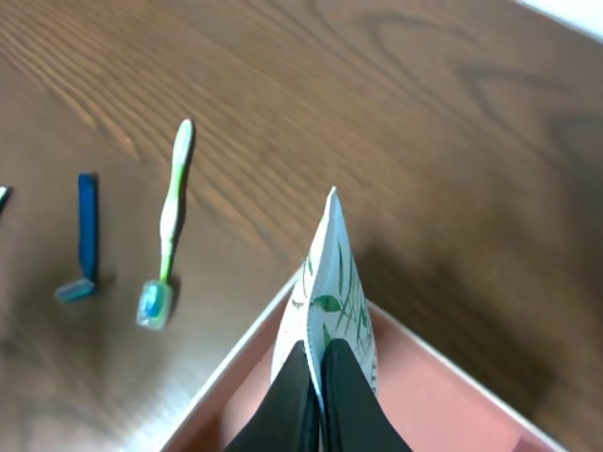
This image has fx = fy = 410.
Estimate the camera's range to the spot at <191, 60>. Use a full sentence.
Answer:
The distance between the lens and the spot at <191, 60> is 16.2 in.
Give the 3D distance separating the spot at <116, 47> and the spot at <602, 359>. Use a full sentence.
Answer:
The estimated distance from the spot at <602, 359> to the spot at <116, 47> is 20.7 in.
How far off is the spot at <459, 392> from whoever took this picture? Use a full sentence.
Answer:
Along the camera's viewing axis, the spot at <459, 392> is 11.9 in out.
